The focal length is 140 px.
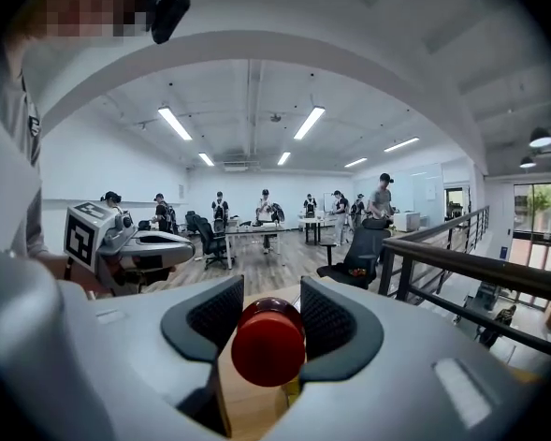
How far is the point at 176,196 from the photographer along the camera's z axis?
4931 mm

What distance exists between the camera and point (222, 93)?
2063mm

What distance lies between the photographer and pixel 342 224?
13.383ft

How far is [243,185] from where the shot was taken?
20.010 ft

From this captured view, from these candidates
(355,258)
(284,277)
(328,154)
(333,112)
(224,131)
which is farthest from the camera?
(328,154)

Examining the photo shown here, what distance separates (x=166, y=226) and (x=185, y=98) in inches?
117.87

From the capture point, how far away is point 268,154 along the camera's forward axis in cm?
573.5

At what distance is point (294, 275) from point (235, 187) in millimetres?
4850

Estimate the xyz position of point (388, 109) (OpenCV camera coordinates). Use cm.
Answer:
(308.3, -294.0, 252.0)

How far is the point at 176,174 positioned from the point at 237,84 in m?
4.491

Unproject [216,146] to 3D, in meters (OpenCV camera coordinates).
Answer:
(-2.099, -2.610, 4.393)

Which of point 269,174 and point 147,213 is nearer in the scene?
point 147,213

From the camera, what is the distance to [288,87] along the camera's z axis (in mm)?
2197

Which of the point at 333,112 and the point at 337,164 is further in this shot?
the point at 337,164

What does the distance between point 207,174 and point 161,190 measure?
2.345m

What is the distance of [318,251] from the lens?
3648 mm

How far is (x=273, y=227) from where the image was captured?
10.099 ft

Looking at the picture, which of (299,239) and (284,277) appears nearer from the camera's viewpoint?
(284,277)

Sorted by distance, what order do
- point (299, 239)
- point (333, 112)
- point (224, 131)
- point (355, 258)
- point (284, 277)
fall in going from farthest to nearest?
point (299, 239) > point (224, 131) > point (333, 112) > point (284, 277) > point (355, 258)

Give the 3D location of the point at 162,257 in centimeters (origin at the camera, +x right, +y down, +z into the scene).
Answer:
(-14.7, 5.1, 15.2)

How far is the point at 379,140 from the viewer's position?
4312mm

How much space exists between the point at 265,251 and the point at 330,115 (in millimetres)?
4203

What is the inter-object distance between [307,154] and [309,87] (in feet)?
12.247
